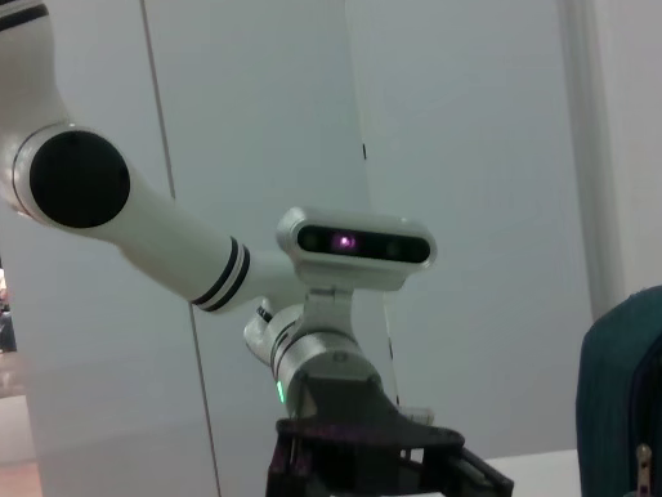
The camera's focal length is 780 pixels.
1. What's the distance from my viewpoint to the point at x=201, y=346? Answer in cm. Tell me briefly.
I'd estimate 157cm.
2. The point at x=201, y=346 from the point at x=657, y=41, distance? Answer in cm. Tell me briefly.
The distance is about 98cm.
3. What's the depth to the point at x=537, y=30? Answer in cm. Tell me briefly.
That's 139cm.
